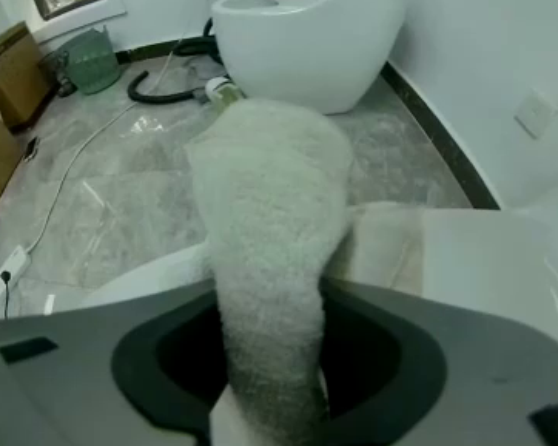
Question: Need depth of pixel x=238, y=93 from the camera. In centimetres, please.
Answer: 80.0

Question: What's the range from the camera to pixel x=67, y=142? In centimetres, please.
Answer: 83.1

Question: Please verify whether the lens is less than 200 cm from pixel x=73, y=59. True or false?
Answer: True.

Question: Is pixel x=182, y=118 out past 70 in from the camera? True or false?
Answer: False.

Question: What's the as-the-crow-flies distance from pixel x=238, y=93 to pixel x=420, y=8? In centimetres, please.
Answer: 81.5

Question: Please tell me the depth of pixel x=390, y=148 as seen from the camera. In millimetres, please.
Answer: 769

